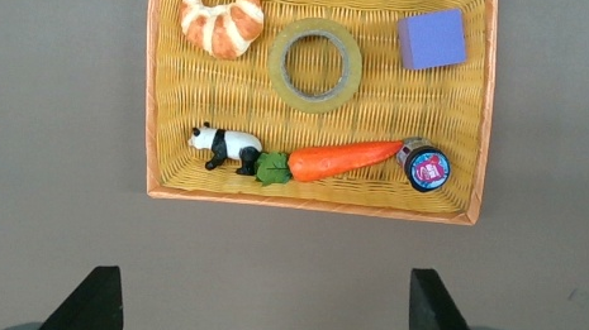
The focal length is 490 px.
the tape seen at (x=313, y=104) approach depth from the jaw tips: 16.7 inches.
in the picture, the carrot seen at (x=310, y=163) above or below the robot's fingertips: Above.
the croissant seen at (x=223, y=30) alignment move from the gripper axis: 3.0 inches left / 4.8 inches up.
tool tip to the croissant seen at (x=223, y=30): 17.5 inches.
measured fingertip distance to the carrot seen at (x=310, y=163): 17.4 inches.
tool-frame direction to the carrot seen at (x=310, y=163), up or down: Down.
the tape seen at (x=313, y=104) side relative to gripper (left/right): Right.
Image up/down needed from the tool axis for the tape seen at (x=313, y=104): Up.
